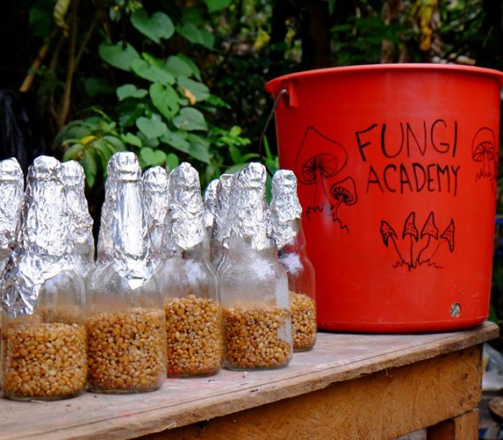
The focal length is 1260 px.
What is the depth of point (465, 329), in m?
1.509
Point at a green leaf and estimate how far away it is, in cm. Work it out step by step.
Location: (152, 72)
Opposite edges: (131, 64), (174, 81)
Size in pixels = sqrt((174 - 131)**2 + (81 - 64)**2) = 46 px
Real size ~ 8.1 cm
Distance = focal length * real size / size in pixels = 1260 * 8.1 / 46 = 221.9 cm
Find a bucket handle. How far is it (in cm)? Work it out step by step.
Location: (267, 126)
Opposite edges: (267, 173), (281, 88)
Size in pixels = sqrt((281 - 267)**2 + (173 - 88)**2) = 86 px
Real size ~ 10.3 cm
Distance = focal length * real size / size in pixels = 1260 * 10.3 / 86 = 150.9 cm
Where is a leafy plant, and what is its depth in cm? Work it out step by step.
Location: (156, 104)
Opposite edges: (92, 187), (209, 0)
Size in pixels = sqrt((209 - 92)**2 + (187 - 0)**2) = 221 px
Real size ~ 38.9 cm
Distance = focal length * real size / size in pixels = 1260 * 38.9 / 221 = 221.8 cm
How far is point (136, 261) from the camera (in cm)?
116.5
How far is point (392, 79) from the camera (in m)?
1.478
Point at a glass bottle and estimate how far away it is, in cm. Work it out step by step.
Location: (124, 291)
Opposite edges: (122, 151), (124, 393)
Size in pixels = sqrt((124 - 122)**2 + (393 - 151)**2) = 242 px
Real size ~ 22.1 cm
Distance = focal length * real size / size in pixels = 1260 * 22.1 / 242 = 115.1 cm
